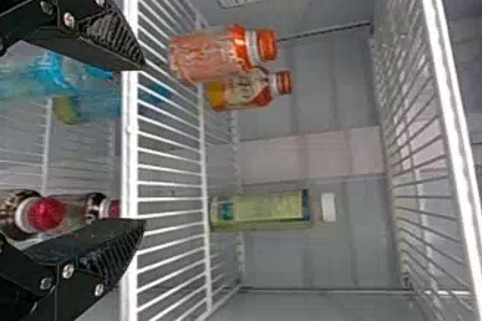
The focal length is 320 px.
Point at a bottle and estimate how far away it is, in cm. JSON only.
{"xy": [214, 53], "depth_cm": 37.5}
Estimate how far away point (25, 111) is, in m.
0.518
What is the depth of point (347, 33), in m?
0.623
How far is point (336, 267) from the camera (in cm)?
57.4
